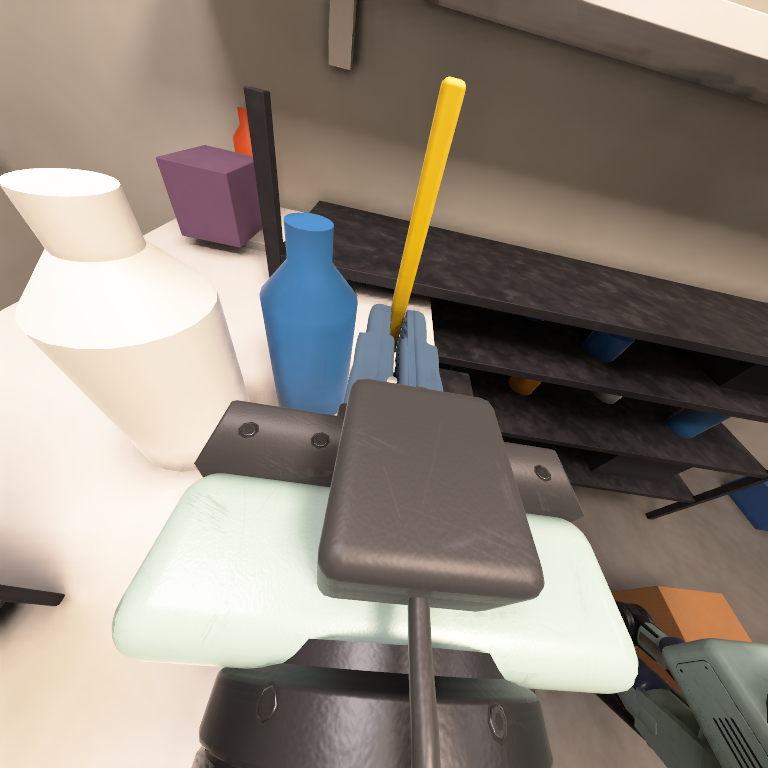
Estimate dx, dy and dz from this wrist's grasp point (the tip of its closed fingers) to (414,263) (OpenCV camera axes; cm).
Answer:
(0.9, -2.5, -2.8)

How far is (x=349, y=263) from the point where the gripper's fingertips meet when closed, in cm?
48.4

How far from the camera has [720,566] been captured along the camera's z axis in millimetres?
1319

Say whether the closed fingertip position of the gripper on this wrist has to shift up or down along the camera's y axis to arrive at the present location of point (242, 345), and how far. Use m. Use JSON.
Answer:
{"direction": "up", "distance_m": 0.032}

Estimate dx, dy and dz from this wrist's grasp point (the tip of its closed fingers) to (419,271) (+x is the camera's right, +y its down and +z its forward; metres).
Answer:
(0.075, -0.223, 0.457)

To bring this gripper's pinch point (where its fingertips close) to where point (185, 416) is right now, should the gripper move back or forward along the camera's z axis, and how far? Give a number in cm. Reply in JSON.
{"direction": "forward", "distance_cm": 8.8}

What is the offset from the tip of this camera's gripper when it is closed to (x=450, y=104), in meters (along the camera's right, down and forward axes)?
(0.016, -0.061, -0.065)

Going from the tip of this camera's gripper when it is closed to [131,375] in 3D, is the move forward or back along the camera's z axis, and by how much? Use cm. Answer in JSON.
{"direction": "forward", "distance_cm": 3.8}

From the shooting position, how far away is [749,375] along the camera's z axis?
0.821 metres

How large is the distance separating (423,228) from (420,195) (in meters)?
0.012

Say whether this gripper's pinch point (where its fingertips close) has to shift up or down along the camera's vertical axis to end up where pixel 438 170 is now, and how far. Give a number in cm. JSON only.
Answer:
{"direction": "up", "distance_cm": 4.9}

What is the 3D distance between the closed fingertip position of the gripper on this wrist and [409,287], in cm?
2.7

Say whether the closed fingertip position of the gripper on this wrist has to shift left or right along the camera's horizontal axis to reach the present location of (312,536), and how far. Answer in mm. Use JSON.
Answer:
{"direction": "left", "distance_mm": 20}

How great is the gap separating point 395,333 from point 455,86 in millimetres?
96

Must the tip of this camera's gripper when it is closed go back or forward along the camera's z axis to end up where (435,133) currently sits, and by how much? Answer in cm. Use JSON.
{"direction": "back", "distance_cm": 6.0}

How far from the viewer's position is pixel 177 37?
607 millimetres

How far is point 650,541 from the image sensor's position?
1.340 m

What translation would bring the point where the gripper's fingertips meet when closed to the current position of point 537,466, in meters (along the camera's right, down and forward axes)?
(0.037, 0.055, -0.079)

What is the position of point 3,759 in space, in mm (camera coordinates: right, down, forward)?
(-240, 236, 171)
